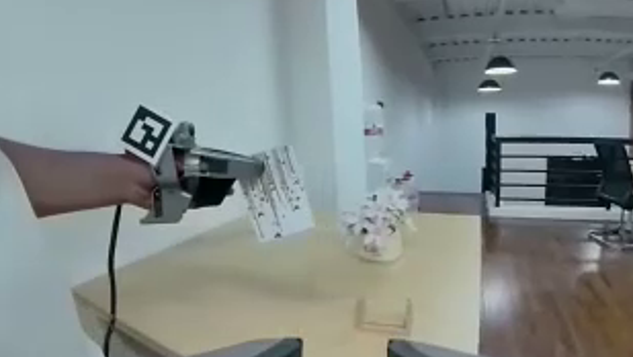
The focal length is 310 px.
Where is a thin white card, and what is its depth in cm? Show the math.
Location: (279, 200)
Edges: (264, 152), (288, 237)
Apparent size = √((288 - 264)² + (237 - 152)²) = 88 px
Actual size ≈ 12.3 cm
Depth = focal length · actual size / apparent size = 310 · 12.3 / 88 = 43.3 cm
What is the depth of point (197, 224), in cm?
108.8
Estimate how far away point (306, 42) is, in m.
1.55
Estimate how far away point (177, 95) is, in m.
0.99
